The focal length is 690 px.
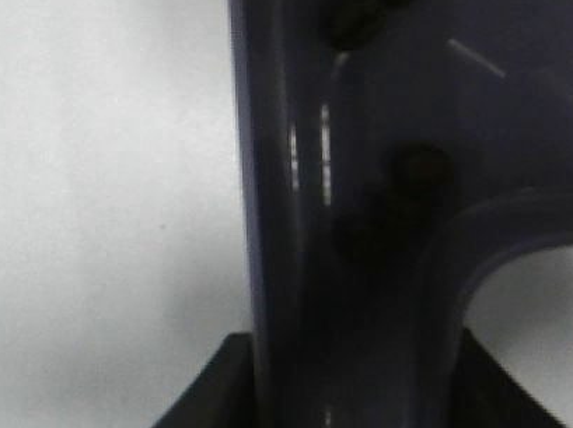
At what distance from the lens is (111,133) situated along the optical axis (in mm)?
120

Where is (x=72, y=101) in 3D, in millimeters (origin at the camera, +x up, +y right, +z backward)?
(19, -36, -119)

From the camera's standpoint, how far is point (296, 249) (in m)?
0.122

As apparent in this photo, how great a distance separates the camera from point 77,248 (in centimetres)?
12.5

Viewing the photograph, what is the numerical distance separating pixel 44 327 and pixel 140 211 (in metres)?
0.028

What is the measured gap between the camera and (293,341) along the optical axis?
12.5 cm

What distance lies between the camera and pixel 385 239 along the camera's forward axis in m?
0.121

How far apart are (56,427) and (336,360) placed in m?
0.054

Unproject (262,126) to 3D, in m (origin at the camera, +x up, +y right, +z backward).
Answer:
(0.015, -0.004, -0.118)

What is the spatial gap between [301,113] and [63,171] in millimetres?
42

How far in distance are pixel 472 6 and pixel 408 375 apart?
66mm

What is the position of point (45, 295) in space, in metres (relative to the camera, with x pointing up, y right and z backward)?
(-0.015, -0.043, -0.128)

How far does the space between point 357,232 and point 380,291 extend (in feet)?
0.039

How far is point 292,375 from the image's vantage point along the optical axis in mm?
125

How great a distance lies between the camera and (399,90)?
0.117 meters

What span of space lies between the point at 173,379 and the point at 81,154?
4.4 centimetres

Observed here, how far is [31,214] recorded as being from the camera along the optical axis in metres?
0.124

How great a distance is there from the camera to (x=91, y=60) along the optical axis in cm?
11.7
